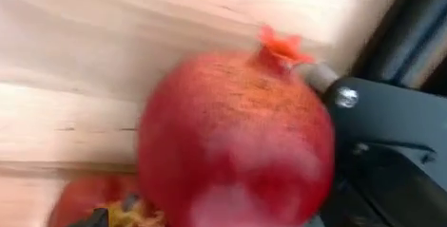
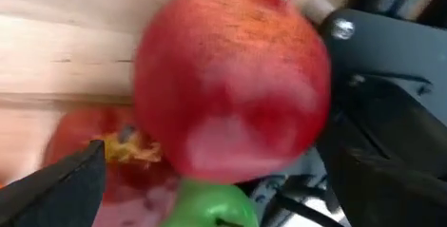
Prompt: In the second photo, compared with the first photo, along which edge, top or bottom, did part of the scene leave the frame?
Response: Top.

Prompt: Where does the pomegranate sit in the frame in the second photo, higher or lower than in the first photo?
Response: Higher.

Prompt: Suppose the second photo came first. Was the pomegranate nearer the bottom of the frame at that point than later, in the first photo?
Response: No.

